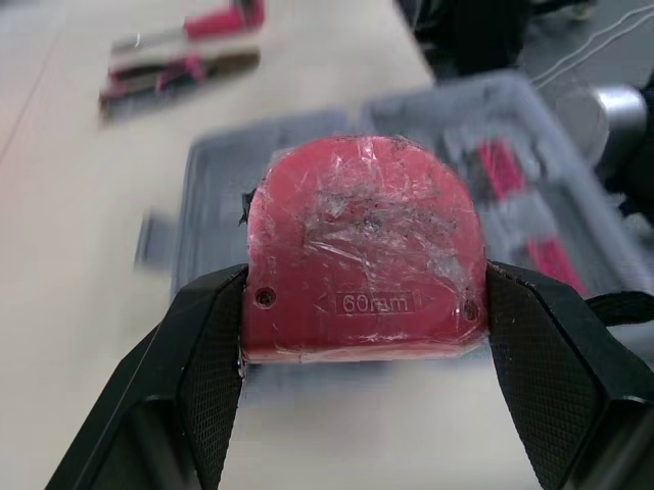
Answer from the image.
the red tape measure grasp width: 2.2 inches
the red tape measure z-depth: 3.7 inches
